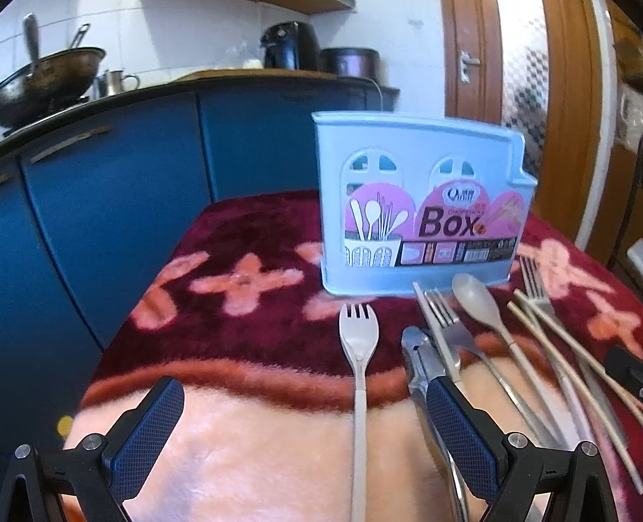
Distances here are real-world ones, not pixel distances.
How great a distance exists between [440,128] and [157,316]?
256 millimetres

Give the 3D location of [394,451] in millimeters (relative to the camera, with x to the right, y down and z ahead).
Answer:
(37, 90, 116)

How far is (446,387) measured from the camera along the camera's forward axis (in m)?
0.094

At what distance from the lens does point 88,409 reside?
0.124 metres

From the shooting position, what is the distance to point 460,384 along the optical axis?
0.469 feet

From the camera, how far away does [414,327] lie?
18.9 cm

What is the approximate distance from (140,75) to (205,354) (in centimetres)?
109.2

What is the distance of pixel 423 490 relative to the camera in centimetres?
9.6

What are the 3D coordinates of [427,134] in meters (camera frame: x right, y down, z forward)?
(0.070, -0.085, 0.173)

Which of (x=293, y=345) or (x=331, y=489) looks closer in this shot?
(x=331, y=489)

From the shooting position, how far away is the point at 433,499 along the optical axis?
92 mm

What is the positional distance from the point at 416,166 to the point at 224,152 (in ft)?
1.833

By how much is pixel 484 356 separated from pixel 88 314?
60.3 centimetres

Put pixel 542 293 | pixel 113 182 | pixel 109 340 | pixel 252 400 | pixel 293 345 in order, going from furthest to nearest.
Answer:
pixel 109 340 > pixel 113 182 > pixel 542 293 > pixel 293 345 > pixel 252 400

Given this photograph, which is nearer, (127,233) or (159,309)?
(159,309)

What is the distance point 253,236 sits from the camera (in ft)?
1.112

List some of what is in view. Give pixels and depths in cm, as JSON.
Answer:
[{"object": "beige fork", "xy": [358, 372], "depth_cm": 15.7}]

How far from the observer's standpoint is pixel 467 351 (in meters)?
0.168
